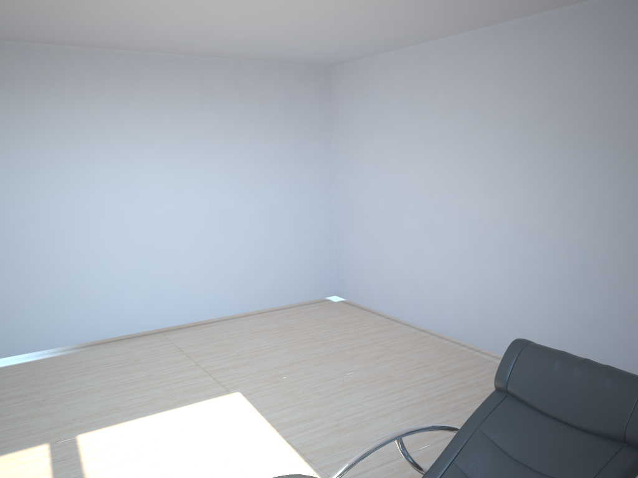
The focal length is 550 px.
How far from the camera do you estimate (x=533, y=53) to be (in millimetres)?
4428

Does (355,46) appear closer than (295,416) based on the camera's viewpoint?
No

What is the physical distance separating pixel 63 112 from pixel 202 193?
5.20 feet

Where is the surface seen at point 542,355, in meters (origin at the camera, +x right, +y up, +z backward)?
(1.04, -0.54, -2.58)

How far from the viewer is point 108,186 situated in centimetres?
554

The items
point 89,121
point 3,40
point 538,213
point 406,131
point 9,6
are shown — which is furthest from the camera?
point 406,131

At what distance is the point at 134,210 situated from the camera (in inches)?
225

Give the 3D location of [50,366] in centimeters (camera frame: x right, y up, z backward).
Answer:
(-247, -117, -509)

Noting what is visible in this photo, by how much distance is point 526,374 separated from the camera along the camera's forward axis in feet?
8.46

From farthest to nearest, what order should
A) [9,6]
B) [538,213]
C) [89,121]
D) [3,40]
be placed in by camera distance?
1. [89,121]
2. [3,40]
3. [538,213]
4. [9,6]

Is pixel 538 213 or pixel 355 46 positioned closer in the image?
pixel 538 213

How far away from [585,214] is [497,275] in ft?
3.31

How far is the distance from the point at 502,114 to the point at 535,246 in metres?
1.16

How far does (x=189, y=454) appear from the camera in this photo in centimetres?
353

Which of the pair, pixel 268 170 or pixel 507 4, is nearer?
pixel 507 4

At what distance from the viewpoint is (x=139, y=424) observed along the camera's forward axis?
12.9 feet

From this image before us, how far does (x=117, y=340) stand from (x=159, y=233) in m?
1.20

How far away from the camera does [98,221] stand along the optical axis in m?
5.52

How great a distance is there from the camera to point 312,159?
6789 mm

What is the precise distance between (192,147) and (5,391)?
2912 millimetres

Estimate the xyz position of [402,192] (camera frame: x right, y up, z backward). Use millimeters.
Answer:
(897, 497, -5912)

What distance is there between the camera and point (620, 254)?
399 cm

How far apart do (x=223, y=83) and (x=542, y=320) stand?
4040 mm
